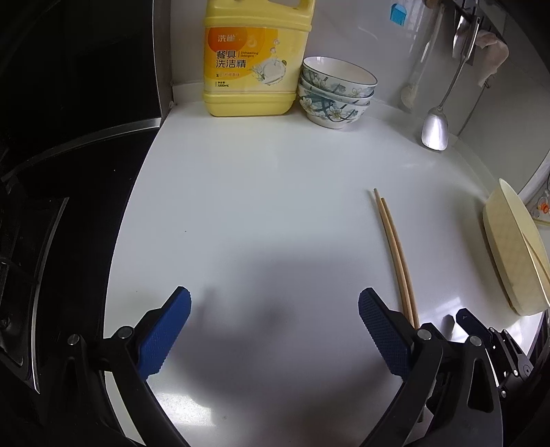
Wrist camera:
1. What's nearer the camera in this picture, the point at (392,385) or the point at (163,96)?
point at (392,385)
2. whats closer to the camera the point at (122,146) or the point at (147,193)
point at (147,193)
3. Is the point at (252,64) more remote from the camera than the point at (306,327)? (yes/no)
Yes.
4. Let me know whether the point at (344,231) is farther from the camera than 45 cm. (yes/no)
No.
